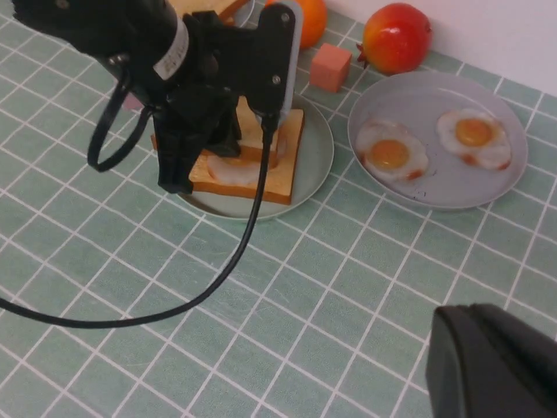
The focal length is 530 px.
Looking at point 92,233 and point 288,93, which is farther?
point 92,233

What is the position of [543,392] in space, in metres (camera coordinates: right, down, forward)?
(0.042, 0.029, 0.085)

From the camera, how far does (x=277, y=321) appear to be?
18.60 inches

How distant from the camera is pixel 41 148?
0.570m

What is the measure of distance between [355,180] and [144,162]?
0.746 feet

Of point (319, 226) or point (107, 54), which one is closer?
point (107, 54)

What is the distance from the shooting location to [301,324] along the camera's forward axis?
47.1cm

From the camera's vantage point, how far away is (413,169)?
1.835 feet

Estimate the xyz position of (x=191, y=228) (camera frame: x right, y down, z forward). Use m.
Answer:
(-0.087, 0.019, 0.522)

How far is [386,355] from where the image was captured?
1.509ft

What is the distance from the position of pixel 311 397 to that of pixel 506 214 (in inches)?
10.77

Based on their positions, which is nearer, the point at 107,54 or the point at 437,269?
the point at 107,54

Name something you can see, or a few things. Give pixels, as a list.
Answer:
- black cable [235, 262]

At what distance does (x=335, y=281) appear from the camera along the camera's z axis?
19.53 inches

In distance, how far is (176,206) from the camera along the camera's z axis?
0.535m

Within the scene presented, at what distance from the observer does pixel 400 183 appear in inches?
21.88

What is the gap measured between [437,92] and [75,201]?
42.5cm

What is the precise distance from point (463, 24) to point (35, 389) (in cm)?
58.9
